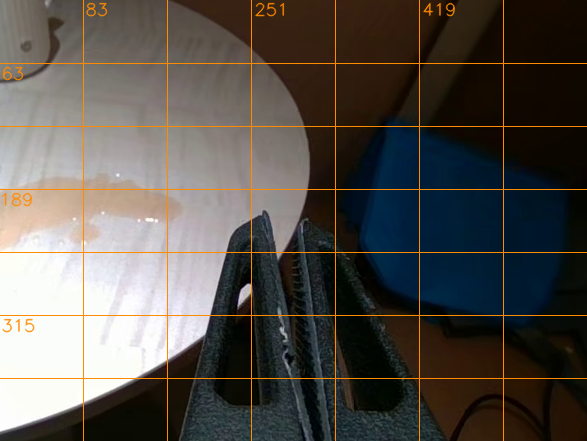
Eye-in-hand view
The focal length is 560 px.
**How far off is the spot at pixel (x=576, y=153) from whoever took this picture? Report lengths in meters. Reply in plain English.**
Maybe 0.887 m.

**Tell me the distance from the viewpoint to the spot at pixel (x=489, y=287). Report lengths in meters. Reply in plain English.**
About 0.776 m.

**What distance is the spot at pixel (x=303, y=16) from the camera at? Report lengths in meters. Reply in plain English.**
Roughly 0.772 m.

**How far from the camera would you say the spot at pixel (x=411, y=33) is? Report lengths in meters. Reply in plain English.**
Maybe 0.807 m.

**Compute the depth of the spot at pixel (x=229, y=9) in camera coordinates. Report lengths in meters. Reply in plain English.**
I'd say 0.754 m.

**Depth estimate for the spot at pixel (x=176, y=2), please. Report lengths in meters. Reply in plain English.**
Around 0.736 m.

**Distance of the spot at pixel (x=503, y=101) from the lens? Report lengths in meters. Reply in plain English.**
About 0.824 m from the camera.

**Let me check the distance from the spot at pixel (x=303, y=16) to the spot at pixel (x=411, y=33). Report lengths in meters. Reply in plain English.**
It's about 0.156 m.

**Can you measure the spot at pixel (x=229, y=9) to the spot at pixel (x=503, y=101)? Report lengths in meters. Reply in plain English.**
Estimated: 0.404 m.

